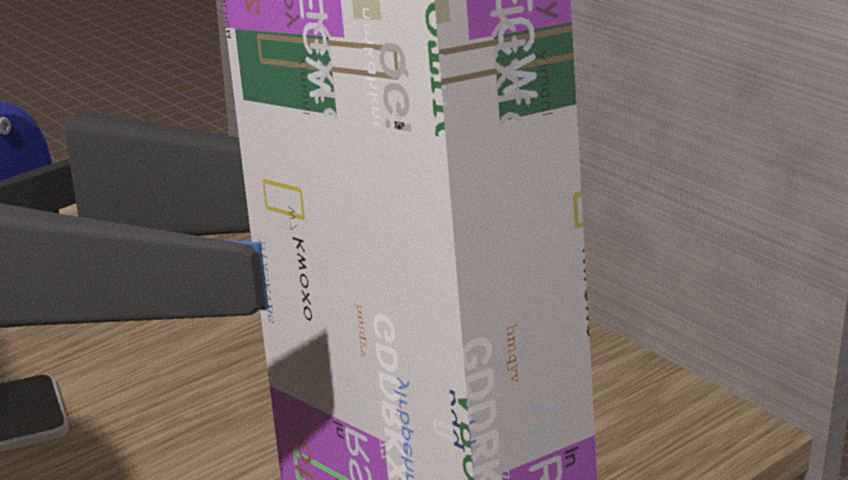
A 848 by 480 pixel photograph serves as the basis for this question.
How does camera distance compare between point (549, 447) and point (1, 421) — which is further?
point (1, 421)

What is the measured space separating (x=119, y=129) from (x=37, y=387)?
54.7cm

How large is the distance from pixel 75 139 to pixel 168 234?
11.9 centimetres

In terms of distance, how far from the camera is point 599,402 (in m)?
0.892

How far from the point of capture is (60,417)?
2.875 feet

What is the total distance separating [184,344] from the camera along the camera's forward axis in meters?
0.966

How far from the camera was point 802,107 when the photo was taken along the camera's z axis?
781 millimetres

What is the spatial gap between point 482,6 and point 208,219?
150 millimetres

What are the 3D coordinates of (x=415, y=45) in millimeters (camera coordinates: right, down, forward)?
(-2, -39, 272)

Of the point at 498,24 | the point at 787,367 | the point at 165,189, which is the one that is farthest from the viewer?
the point at 787,367

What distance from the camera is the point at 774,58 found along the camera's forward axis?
785 millimetres

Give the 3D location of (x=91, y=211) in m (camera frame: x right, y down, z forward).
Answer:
(-0.101, -0.009, 0.415)

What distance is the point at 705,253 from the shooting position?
87.6 cm

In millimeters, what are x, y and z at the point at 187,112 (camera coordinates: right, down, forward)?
(-503, -271, 2919)

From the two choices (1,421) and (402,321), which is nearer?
(402,321)

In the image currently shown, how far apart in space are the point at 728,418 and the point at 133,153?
565mm

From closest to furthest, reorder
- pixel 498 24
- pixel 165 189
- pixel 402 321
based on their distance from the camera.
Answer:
pixel 498 24, pixel 402 321, pixel 165 189

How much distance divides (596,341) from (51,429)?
0.370 meters

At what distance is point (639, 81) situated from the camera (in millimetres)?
872

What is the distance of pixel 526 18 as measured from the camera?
27.8 cm

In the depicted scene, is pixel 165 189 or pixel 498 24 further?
pixel 165 189

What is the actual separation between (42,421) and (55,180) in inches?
19.72

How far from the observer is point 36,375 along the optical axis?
3.019ft
